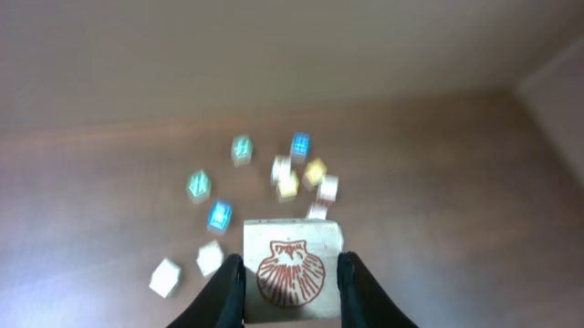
Question: In image coordinates where x increases rightward, what sign, negative or positive, does the horizontal displacement from the plain white cube at column 165, row 279 to the shell drawing at column 290, row 274 have?
Answer: positive

Question: If I add a logo on one half, which half keeps it off the plain white cube at column 165, row 279, left or right?
Answer: right

Question: In this frame rotated by 180 degrees, is the green cube at column 199, row 182 to the left or right of the shell drawing at column 290, row 274?
Answer: right

Question: Should the camera swing left or right to carry the green cube at column 199, row 182 away from the centre of the view?
Answer: right

Question: If the shell drawing at column 290, row 274 and the green cube at column 199, row 182 were moved into a crowded drawer, which would need the larger clear patch, the shell drawing at column 290, row 274 or the green cube at column 199, row 182?
Answer: the green cube

Question: Using a camera frame where z increases straight out from the lens, is the z value of the shell drawing at column 290, row 274 smaller than that of the plain white cube at column 165, row 279?
Answer: yes

